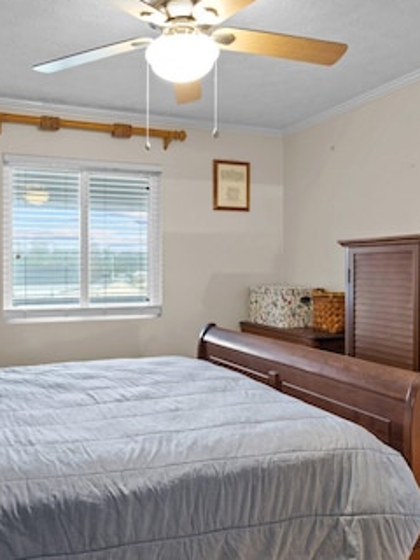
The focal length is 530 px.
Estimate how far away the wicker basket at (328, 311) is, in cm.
366.4
